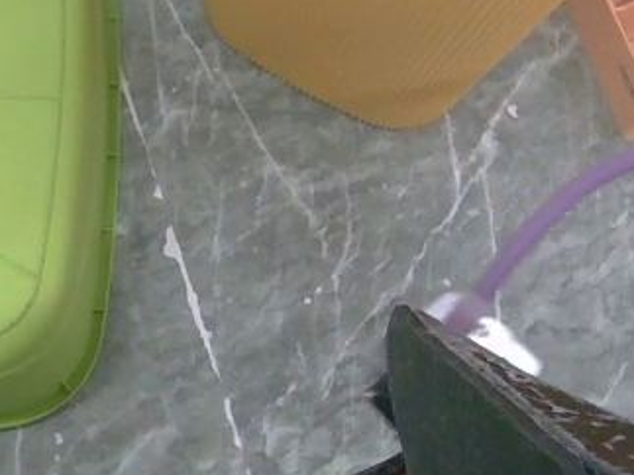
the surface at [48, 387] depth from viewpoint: 46.8 cm.
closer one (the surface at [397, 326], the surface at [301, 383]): The surface at [397, 326].
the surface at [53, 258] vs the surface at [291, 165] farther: The surface at [291, 165].
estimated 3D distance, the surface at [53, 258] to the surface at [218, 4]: 22.1 cm.
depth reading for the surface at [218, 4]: 56.0 cm.
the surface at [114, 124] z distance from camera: 54.1 cm.
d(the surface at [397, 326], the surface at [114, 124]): 43.0 cm.
